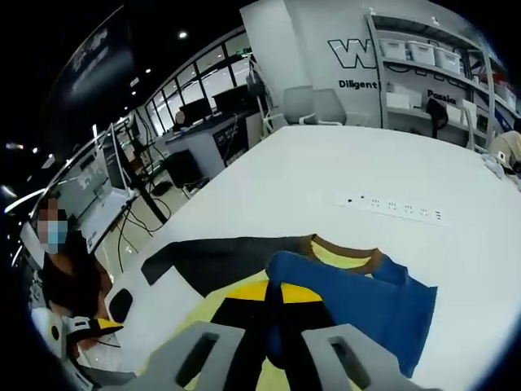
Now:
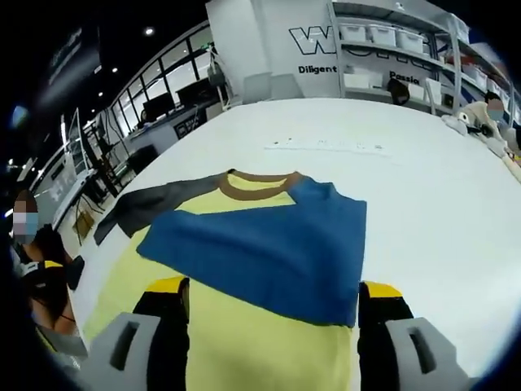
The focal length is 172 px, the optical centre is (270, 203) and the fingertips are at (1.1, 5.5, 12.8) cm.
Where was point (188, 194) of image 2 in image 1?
[268, 255]
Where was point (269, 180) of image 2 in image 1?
[352, 255]
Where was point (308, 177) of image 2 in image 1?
[386, 256]
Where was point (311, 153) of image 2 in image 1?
[381, 218]
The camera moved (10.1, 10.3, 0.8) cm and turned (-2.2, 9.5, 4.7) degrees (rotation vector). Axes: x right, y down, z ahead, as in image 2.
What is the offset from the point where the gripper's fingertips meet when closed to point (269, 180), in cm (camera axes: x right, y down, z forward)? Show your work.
Same point in image 1: (352, 255)
Lens distortion: too large to triangulate
Estimated depth ≈ 26.6 cm
Right of the camera ≈ -0.2 cm
Down from the camera ≈ -3.7 cm
From the fingertips = (right, down, depth) - fingertips = (-0.2, -3.7, 26.6) - (1.1, 5.5, 12.8) = (-1.3, -9.2, 13.8) cm
Would the fingertips close on that exact spot? no
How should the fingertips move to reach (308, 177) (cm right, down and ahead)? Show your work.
Same point in image 1: (386, 256)
Lens distortion: too large to triangulate
Estimated depth ≈ 25.2 cm
Right of the camera ≈ 5.7 cm
Down from the camera ≈ -4.0 cm
From the fingertips = (right, down, depth) - fingertips = (5.7, -4.0, 25.2) - (1.1, 5.5, 12.8) = (4.6, -9.5, 12.4) cm
Would the fingertips close on that exact spot? no
